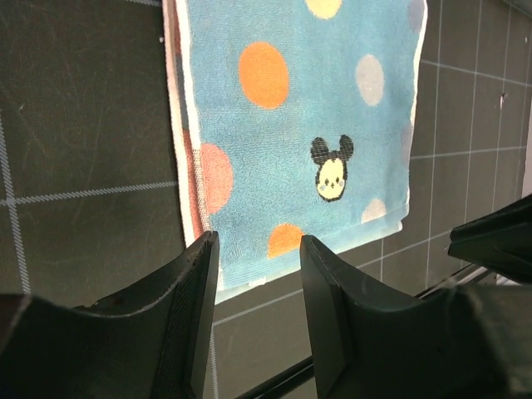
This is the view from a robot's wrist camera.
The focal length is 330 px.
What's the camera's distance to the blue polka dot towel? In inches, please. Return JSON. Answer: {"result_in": 10.0}
